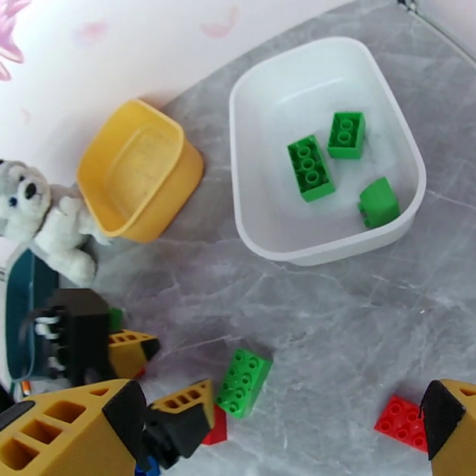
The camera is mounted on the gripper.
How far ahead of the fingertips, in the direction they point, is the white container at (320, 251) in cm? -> approx. 15.6 cm
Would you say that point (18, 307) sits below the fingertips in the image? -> no
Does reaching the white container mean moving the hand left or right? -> right
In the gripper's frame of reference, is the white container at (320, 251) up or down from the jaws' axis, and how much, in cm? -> down 3.5 cm
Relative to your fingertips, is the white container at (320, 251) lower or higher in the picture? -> higher
